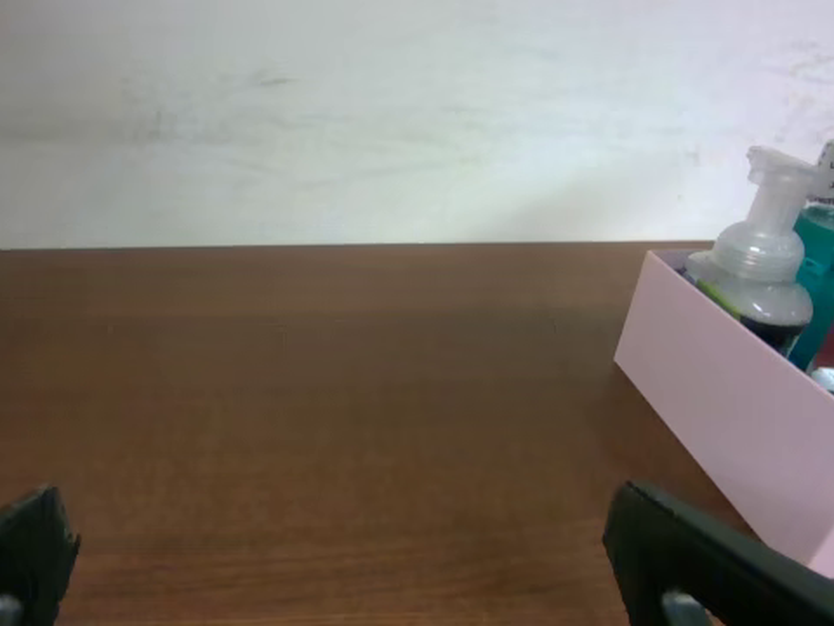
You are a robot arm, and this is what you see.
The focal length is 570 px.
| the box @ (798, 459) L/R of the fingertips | right |
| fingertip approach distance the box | 143mm |
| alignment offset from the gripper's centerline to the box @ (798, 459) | right 221mm, down 111mm |
